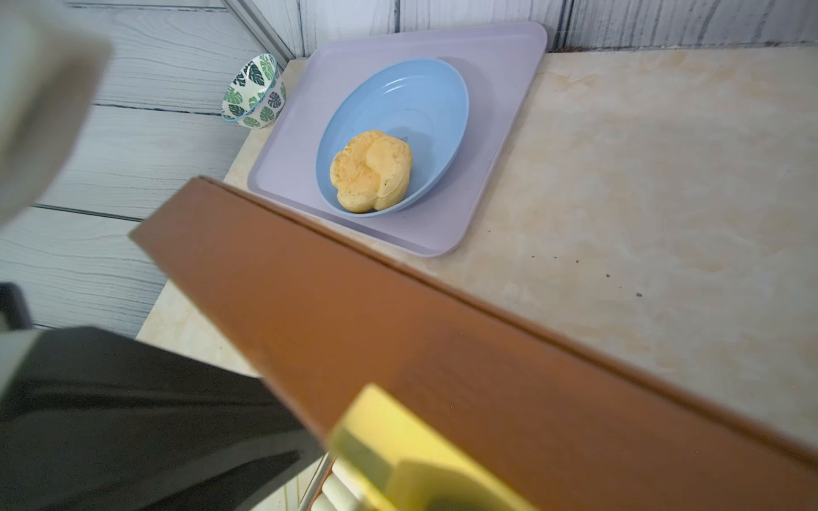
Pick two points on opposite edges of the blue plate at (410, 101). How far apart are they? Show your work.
Physical span ≈ 19.9 cm
Edges: (327, 204), (458, 73)
Span in pixels = √((458 - 327)² + (204 - 73)²) = 185 px
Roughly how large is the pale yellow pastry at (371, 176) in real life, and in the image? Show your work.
Physical span ≈ 8.3 cm
Edges: (371, 130), (371, 208)
Span in pixels = 208 - 130 = 78 px
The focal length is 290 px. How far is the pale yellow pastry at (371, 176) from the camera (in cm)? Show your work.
Depth = focal length × physical span / span in pixels = 290 × 8.3 / 78 = 30.9 cm
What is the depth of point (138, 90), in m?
0.428
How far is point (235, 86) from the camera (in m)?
0.487
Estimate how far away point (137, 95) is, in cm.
42.9
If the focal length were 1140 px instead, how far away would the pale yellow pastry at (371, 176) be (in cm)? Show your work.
Depth = focal length × physical span / span in pixels = 1140 × 8.3 / 78 = 121.3 cm
